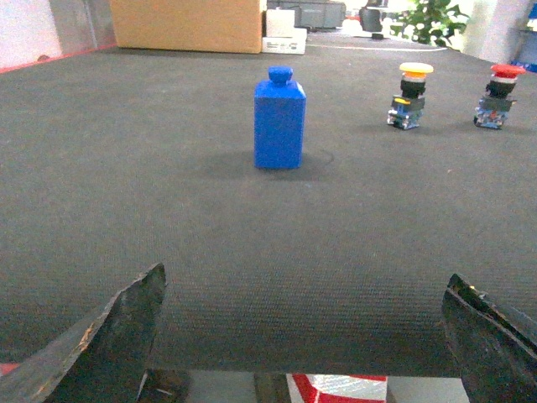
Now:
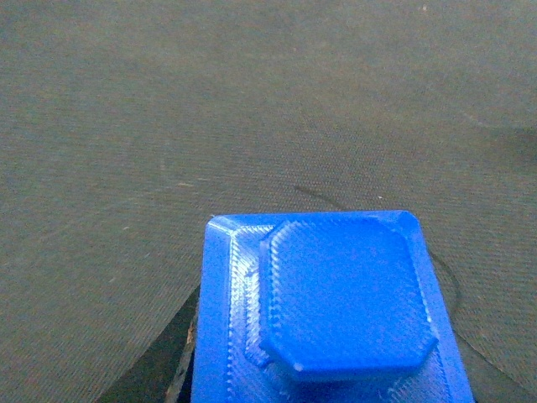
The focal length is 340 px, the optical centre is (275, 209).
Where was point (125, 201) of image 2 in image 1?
[190, 140]
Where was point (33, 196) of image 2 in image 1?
[146, 139]
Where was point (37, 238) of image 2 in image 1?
[152, 148]
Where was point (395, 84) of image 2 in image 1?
[316, 113]
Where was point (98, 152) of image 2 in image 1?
[173, 129]
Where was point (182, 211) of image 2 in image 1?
[218, 142]
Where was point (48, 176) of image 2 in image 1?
[151, 134]
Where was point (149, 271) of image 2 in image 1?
[206, 154]
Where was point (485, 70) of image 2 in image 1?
[360, 110]
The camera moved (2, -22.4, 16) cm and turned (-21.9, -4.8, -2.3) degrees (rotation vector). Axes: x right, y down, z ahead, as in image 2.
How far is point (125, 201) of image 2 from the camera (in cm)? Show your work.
Match in image 1: (190, 140)
Lens distortion: small
Without the rotation = (190, 140) rotated by (21.9, 4.8, 2.3) degrees = (214, -16)
Parallax in y = -16 − 201 = -217 px
Pixels from centre = -16 − 209 = -225 px
Depth = (focal length × move down − pixels from centre × move ahead) ÷ parallax = (340 × (-22.4) − (-225) × 16) ÷ (-217) = (-7616 − (-3600)) ÷ (-217) = -4016 ÷ (-217) = 18.5 cm
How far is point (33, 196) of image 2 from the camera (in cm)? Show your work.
Match in image 1: (146, 139)
Lens distortion: small
Without the rotation = (146, 139) rotated by (21.9, 4.8, 2.3) degrees = (165, -17)
Parallax in y = -17 − 196 = -213 px
Pixels from centre = -17 − 209 = -226 px
Depth = (focal length × move down − pixels from centre × move ahead) ÷ parallax = (340 × (-22.4) − (-226) × 16) ÷ (-213) = (-7616 − (-3616)) ÷ (-213) = -4000 ÷ (-213) = 18.8 cm
